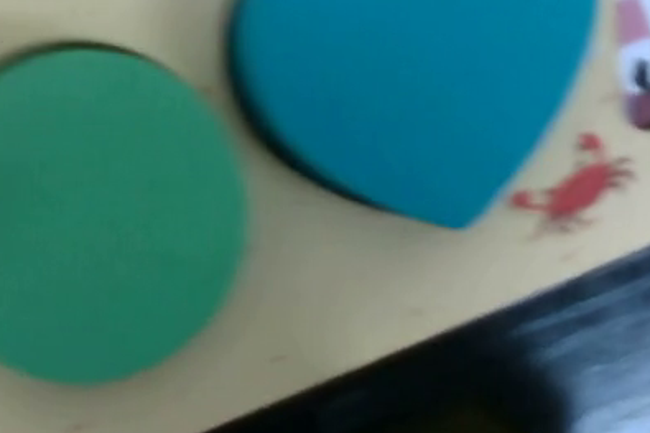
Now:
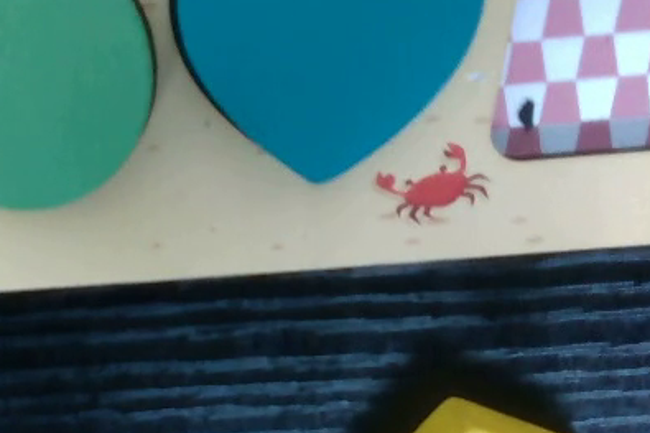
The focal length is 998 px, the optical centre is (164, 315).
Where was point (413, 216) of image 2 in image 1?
[563, 227]
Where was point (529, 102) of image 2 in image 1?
[642, 63]
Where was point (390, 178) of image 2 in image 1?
[525, 194]
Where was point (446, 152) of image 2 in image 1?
[579, 145]
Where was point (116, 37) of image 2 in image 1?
[187, 137]
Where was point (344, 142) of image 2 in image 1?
[482, 173]
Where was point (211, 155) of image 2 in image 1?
[317, 235]
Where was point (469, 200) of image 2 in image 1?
[617, 189]
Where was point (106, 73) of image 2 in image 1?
[186, 183]
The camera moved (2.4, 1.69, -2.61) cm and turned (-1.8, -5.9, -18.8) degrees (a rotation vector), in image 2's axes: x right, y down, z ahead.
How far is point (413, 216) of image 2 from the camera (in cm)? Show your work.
Match in image 1: (563, 227)
Lens distortion: small
With the camera's turn undone = (563, 227) rotated by (1.8, 5.9, 18.8) degrees = (699, 348)
Disparity in x = 699 - 413 = 286 px
Pixels from centre = 699 - 164 = 535 px
Depth = (focal length · move right - pixels from centre · move ahead) / disparity = (998 · 2.4 - 535 · (-2.61)) / 286 = (2395.2 - (-1396.35)) / 286 = 3791.55 / 286 = 13.3 cm
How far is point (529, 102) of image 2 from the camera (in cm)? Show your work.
Match in image 1: (642, 63)
Lens distortion: small
With the camera's turn undone = (642, 63) rotated by (1.8, 5.9, 18.8) degrees = (844, 210)
Disparity in x = 844 - 529 = 315 px
Pixels from centre = 844 - 164 = 680 px
Depth = (focal length · move right - pixels from centre · move ahead) / disparity = (998 · 2.4 - 680 · (-2.61)) / 315 = (2395.2 - (-1774.8)) / 315 = 4170 / 315 = 13.2 cm
